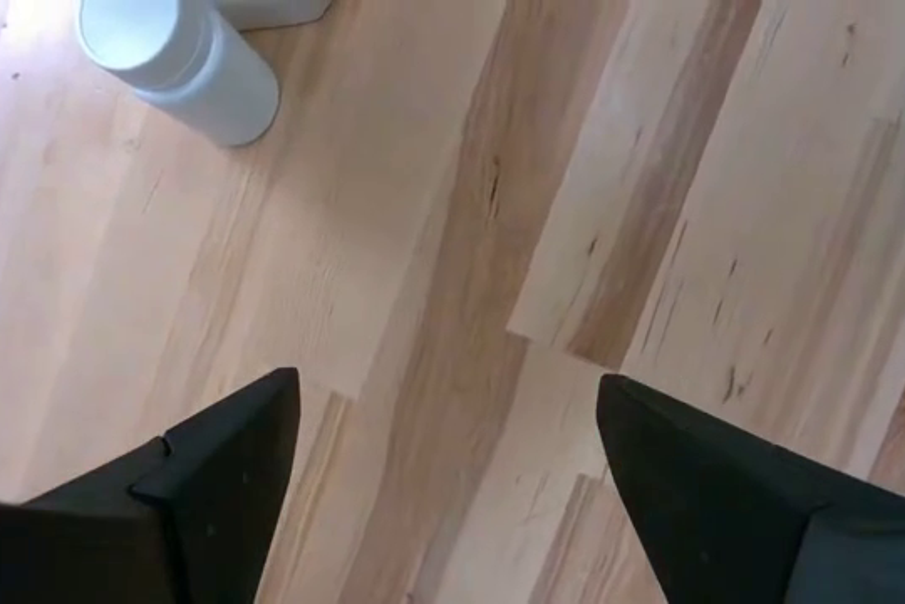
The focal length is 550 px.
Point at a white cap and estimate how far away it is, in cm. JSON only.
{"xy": [144, 36], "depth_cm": 16.0}
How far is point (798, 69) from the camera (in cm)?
19.3
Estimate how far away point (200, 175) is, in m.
0.233
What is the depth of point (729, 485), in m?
0.070
